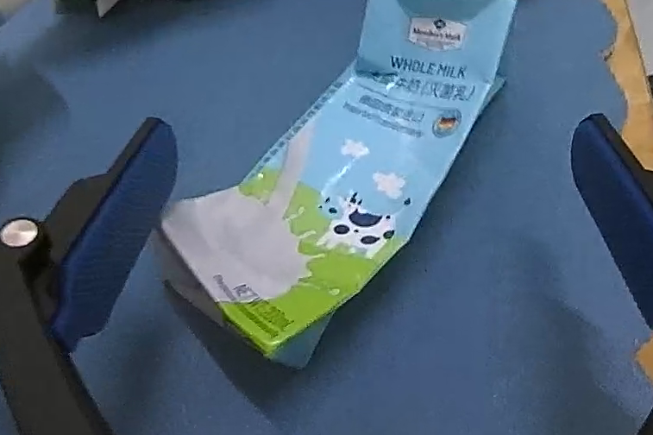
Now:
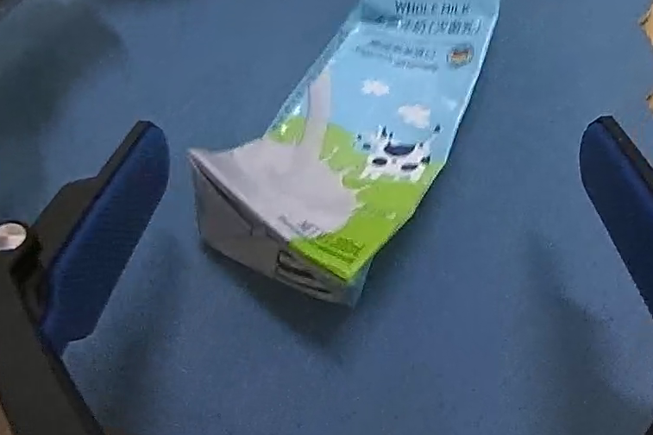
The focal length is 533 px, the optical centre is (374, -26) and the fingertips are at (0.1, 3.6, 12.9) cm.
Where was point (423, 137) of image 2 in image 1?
[391, 208]
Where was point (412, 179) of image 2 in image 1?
[369, 253]
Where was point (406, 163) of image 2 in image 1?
[368, 235]
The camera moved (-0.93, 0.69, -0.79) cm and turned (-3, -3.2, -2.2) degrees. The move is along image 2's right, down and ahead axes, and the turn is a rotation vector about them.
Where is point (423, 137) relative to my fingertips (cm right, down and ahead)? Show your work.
Same point in image 1: (391, 208)
Lens distortion: large, but it has little effect on this depth
With the camera's turn undone = (391, 208) rotated by (3, 3.2, 2.2) degrees = (412, 177)
Disparity in y = 177 - 137 = 40 px
Pixels from centre = 177 - (-26) = 203 px
Depth = (focal length × move down - pixels from centre × move ahead) / disparity = (533 × 0.69 - 203 × (-0.79)) / 40 = (367.77 - (-160.37)) / 40 = 528.14 / 40 = 13.2 cm
Right of the camera ≈ 1.3 cm
Down from the camera ≈ 4.2 cm
From the fingertips = (right, down, depth) - fingertips = (1.3, 4.2, 13.2) - (0.1, 3.6, 12.9) = (1.2, 0.6, 0.3) cm
Is that point where the fingertips would close? yes
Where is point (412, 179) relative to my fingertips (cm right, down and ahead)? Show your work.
Same point in image 1: (369, 253)
Lens distortion: too large to triangulate
Depth by eye ≈ 12.4 cm
Right of the camera ≈ 0.9 cm
Down from the camera ≈ 5.0 cm
From the fingertips = (right, down, depth) - fingertips = (0.9, 5.0, 12.4) - (0.1, 3.6, 12.9) = (0.8, 1.4, -0.5) cm
Is that point where the fingertips would close? maybe
